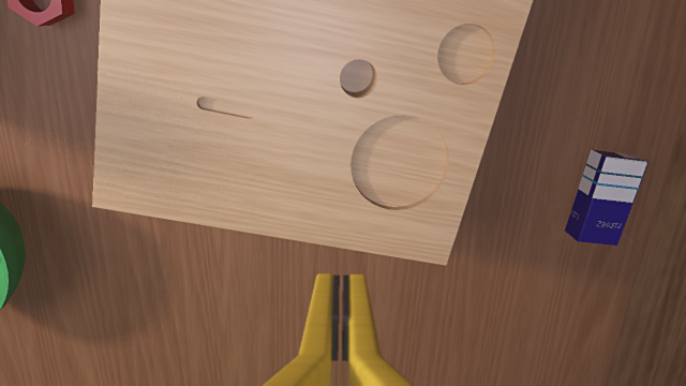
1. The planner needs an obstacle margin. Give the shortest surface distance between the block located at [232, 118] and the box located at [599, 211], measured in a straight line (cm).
About 9.8 cm
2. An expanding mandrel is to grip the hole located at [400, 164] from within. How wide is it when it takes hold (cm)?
About 4.5 cm
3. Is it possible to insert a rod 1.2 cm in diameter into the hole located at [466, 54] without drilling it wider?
Yes
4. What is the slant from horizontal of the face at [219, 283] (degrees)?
About 0 degrees
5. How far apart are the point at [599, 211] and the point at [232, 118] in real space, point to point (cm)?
About 22.9 cm
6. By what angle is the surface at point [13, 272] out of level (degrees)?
About 87 degrees
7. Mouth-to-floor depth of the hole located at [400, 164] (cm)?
About 0.4 cm
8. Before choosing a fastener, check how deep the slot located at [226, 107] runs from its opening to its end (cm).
About 0.3 cm
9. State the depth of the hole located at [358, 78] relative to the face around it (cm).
About 1.7 cm
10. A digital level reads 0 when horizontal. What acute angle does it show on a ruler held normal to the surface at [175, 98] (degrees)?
About 90 degrees
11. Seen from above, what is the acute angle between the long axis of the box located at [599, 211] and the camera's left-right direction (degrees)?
About 82 degrees
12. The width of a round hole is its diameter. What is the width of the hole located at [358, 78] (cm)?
About 1.6 cm
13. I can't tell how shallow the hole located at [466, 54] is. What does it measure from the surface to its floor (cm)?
About 0.4 cm
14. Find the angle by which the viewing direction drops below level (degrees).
About 69 degrees
